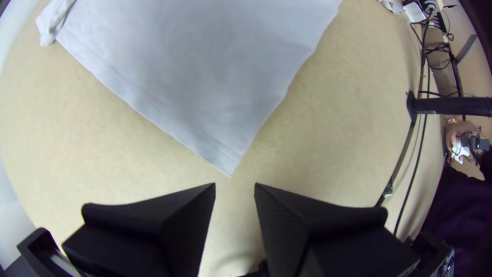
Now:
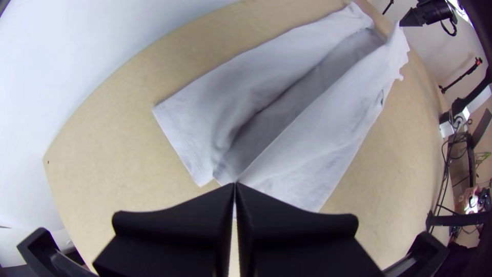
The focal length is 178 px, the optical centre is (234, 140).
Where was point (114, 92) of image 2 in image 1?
out of view
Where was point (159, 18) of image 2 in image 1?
out of view
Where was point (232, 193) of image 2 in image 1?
on the gripper
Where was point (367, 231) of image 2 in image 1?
[265, 63]
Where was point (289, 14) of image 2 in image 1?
out of view
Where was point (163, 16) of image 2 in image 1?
out of view
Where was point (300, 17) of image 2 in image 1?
out of view
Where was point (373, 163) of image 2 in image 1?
out of view
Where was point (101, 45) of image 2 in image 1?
out of view
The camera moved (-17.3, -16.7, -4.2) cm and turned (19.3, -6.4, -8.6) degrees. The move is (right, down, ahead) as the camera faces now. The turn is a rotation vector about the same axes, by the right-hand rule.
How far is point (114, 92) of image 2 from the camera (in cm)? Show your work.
Match in image 1: out of view, so can't triangulate
Estimated depth ≈ 25.2 cm
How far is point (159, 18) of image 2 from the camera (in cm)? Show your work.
Match in image 1: out of view, so can't triangulate
Estimated depth ≈ 25.5 cm
